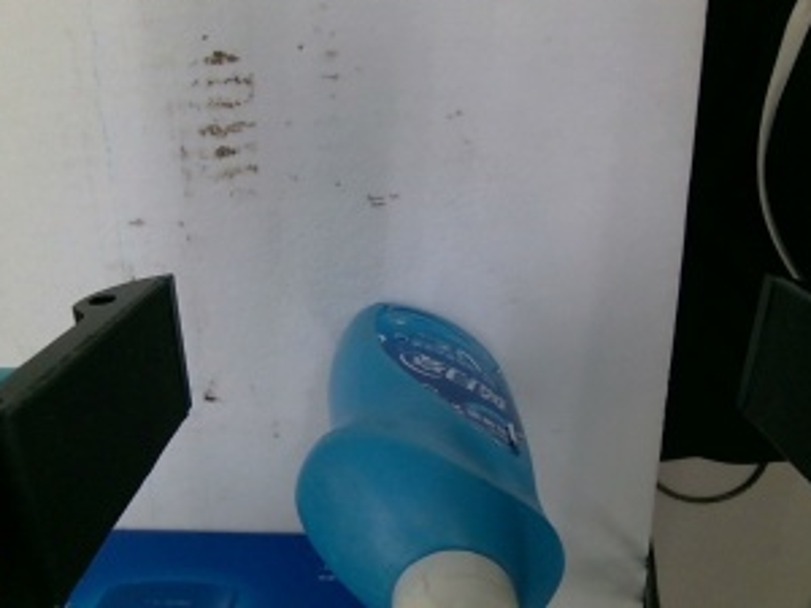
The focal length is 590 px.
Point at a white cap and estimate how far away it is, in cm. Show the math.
Pixel: (452, 579)
Edges: (398, 579), (509, 579)
Apparent size = 509 - 398 = 111 px
True size ~ 2.8 cm
Distance = focal length * true size / apparent size = 590 * 2.8 / 111 = 14.9 cm
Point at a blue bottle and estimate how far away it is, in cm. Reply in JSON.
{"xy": [433, 533], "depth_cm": 15.3}
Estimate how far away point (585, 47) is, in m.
0.288
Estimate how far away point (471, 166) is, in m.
0.300
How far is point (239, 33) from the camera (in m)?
0.284
